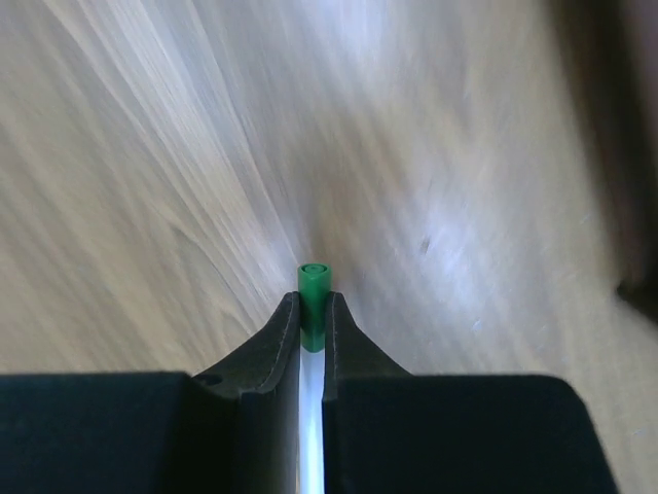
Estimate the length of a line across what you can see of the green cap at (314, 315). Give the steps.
Physical span ≈ 3.0 cm
Edge pixels: (314, 263), (314, 351)
Span in the image = 351 - 263 = 88 px
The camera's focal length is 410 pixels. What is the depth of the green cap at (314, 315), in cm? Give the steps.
Distance = focal length * physical span / span in the image = 410 * 3.0 / 88 = 14.0 cm
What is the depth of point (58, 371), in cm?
20.5
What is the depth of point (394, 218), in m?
0.173
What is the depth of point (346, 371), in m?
0.079
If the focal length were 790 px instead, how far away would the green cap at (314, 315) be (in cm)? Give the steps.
Distance = focal length * physical span / span in the image = 790 * 3.0 / 88 = 26.9 cm
